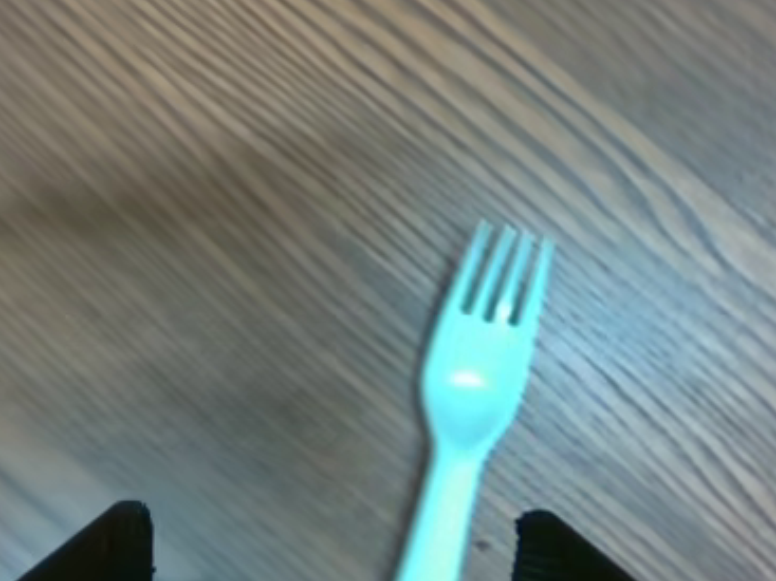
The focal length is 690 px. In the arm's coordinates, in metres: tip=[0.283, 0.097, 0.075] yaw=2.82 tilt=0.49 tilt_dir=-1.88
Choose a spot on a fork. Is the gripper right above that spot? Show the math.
Fork: pixel (474, 370)
Where the gripper would land: (335, 433)
Error right in the image ~ 0.035 m
Error up in the image ~ 0.017 m
Image right, in the arm's axes = (cos(yaw), sin(yaw)) = (cos(2.82), sin(2.82)) = (-0.949, 0.316)
Image up, in the arm's axes = (-sin(yaw), cos(yaw)) = (-0.316, -0.949)
Move = error right * image right + error up * image up = 0.035 * (-0.949, 0.316) + 0.017 * (-0.316, -0.949) = (-0.039, -0.005) m
Target = tip + move = (0.283, 0.097) + (-0.039, -0.005) = (0.244, 0.092) m
Length of the move = sqrt((-0.039)**2 + (-0.005)**2) = 0.039 m
Lined up (within 0.02 m)? 0.039 >= 0.02, so no
